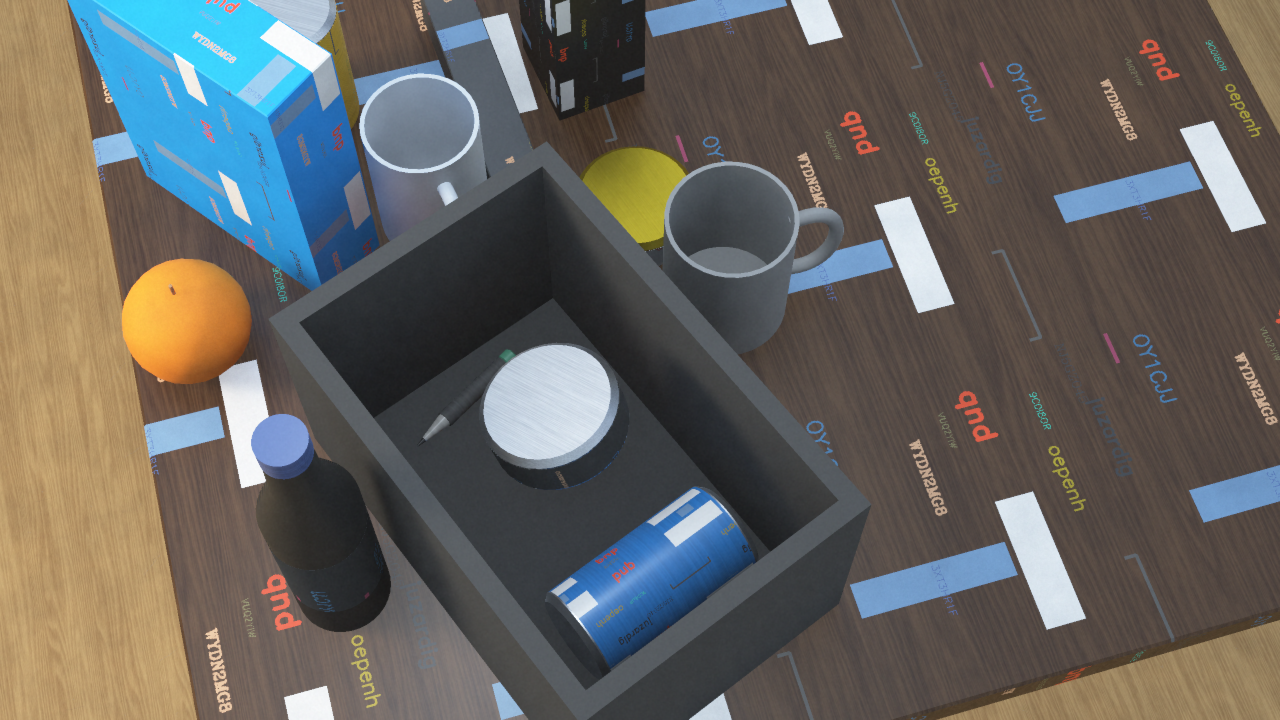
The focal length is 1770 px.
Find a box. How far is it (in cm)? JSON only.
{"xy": [238, 125], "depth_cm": 106.0}
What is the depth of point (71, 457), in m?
2.166
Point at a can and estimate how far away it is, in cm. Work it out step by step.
Location: (554, 416)
Edge pixels: (518, 354), (592, 477)
Apparent span = sqrt((592 - 518)^2 + (477 - 354)^2) = 144 px
Physical span ≈ 8.8 cm
Depth = focal length * physical span / apparent span = 1770 * 8.8 / 144 = 108.2 cm
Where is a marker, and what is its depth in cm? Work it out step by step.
Location: (466, 397)
Edge pixels: (417, 445), (514, 353)
Apparent span = sqrt((514 - 417)^2 + (445 - 353)^2) = 134 px
Physical span ≈ 9.0 cm
Depth = focal length * physical span / apparent span = 1770 * 9.0 / 134 = 118.9 cm
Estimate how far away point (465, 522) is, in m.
1.144
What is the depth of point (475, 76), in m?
1.253
